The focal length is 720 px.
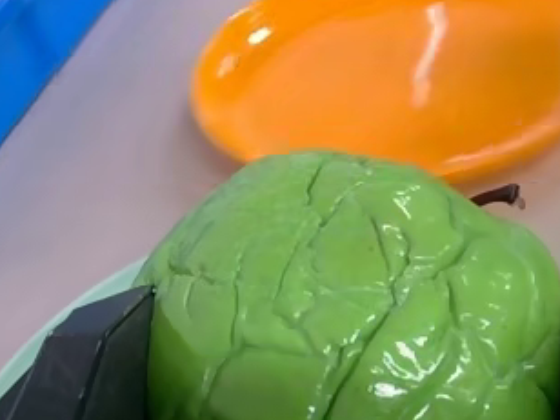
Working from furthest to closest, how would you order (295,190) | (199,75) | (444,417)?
(199,75), (295,190), (444,417)

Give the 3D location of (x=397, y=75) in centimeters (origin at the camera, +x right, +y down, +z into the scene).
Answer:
(5.5, -6.3, 34.5)

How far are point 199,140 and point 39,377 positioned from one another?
28.4 cm

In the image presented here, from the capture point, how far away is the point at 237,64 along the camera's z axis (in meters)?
0.367

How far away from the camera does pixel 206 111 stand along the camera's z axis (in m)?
0.328

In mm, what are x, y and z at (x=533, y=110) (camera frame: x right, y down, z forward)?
(104, -41, 296)

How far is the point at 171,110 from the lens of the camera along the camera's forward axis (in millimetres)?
381

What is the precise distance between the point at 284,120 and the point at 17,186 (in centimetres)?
14.0

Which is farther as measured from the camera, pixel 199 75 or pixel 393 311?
pixel 199 75

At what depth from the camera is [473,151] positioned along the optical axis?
11.26 inches

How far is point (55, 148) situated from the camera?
1.253 ft

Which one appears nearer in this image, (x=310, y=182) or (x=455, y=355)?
(x=455, y=355)

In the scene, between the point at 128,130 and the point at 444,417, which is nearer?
the point at 444,417

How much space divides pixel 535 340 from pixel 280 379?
0.031 metres

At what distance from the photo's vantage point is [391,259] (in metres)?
0.087

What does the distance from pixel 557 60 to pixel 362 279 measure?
10.53 inches

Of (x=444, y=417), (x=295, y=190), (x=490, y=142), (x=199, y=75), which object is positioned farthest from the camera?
(x=199, y=75)

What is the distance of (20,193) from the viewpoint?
35.8cm

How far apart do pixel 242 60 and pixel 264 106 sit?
0.124ft

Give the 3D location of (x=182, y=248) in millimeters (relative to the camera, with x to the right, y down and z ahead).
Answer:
(-13, 5, 96)

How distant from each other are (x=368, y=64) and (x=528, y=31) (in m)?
0.076

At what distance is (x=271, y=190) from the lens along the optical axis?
10.1cm

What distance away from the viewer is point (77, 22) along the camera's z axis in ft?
1.492
